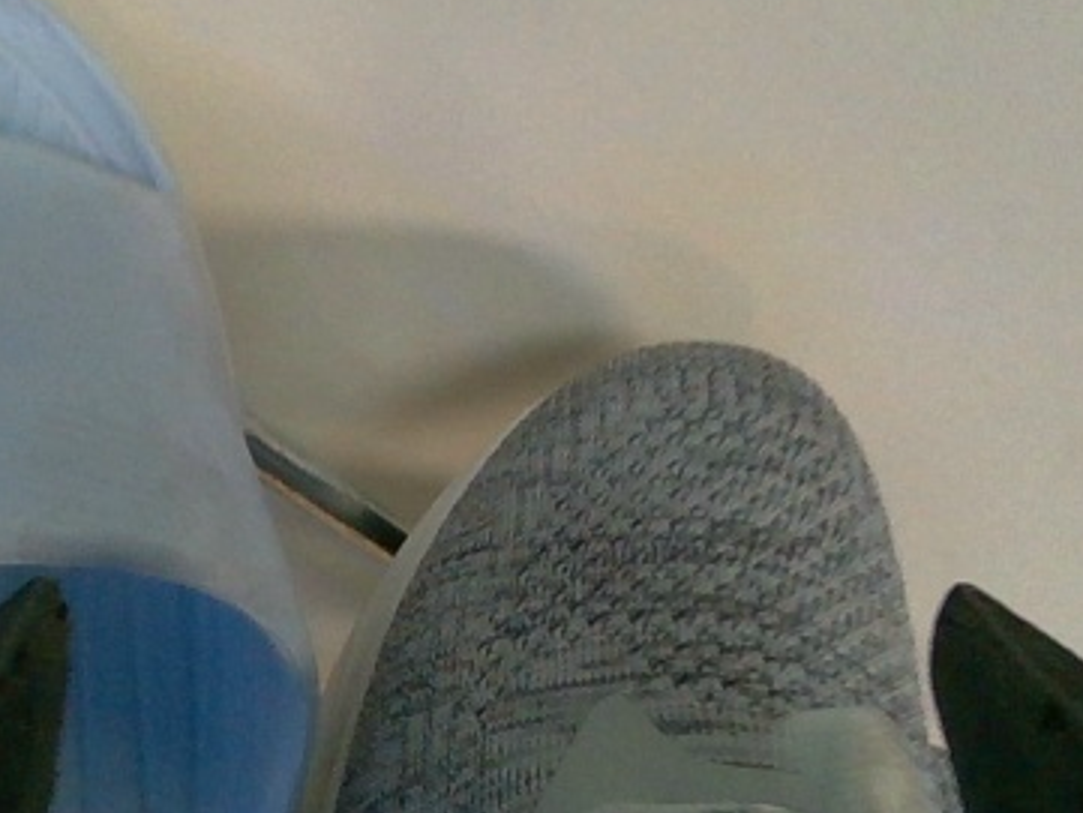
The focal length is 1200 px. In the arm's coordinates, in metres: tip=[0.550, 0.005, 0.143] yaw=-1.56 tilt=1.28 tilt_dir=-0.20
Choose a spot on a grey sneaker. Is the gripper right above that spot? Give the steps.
Grey sneaker: pixel (670, 634)
Where the gripper would land: (163, 806)
Gap right in the picture ≈ 0.054 m
Gap up in the picture ≈ 0.025 m
Picture right, in the arm's axes = (cos(yaw), sin(yaw)) = (cos(-1.56), sin(-1.56)) = (0.011, -1.000)
Picture up, in the arm's axes = (-sin(yaw), cos(yaw)) = (1.000, 0.011)
Move = gap right × picture right + gap up × picture up = 0.054 × (0.011, -1.000) + 0.025 × (1.000, 0.011) = (0.026, -0.054) m
Target = tip + move = (0.550, 0.005) + (0.026, -0.054) = (0.576, -0.049) m
Distance to move = √(0.026² + (-0.054)²) = 0.060 m
Lined up (within 0.02 m)? 0.060 ≥ 0.02, so no
